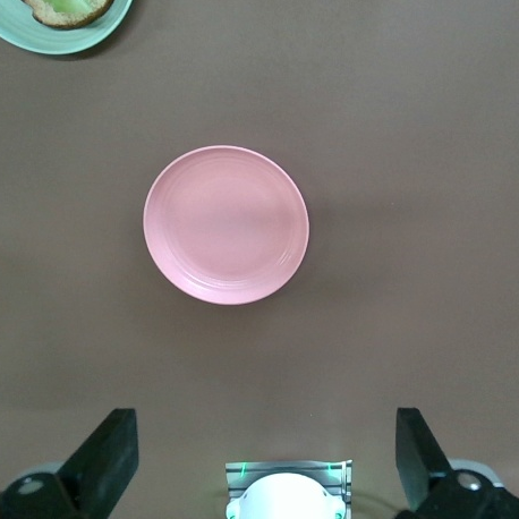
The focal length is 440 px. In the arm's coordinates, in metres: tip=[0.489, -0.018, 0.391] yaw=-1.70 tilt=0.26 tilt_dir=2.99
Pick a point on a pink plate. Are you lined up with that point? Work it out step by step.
Pink plate: at (226, 215)
Going straight down, the gripper lands at: (287, 193)
Gap right in the picture ≈ -0.077 m
Gap up in the picture ≈ -0.028 m
Picture right, in the arm's axes = (cos(yaw), sin(yaw)) = (cos(-1.70), sin(-1.70)) = (-0.129, -0.992)
Picture up, in the arm's axes = (-sin(yaw), cos(yaw)) = (0.992, -0.129)
Move = gap right × picture right + gap up × picture up = -0.077 × (-0.129, -0.992) + (-0.028) × (0.992, -0.129) = (-0.018, 0.080) m
New position = tip + move = (0.489, -0.018) + (-0.018, 0.080) = (0.471, 0.062) m
Length of the move = √((-0.018)² + 0.080²) = 0.082 m
Lined up (within 0.02 m)? 0.082 ≥ 0.02, so no
